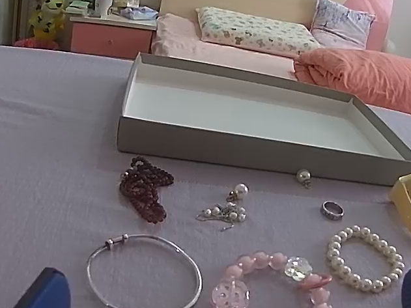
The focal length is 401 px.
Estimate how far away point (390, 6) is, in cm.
244.6
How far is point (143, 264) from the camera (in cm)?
24.9
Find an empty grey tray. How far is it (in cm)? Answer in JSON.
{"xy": [265, 152], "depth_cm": 38.4}
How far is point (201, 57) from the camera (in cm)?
170.2
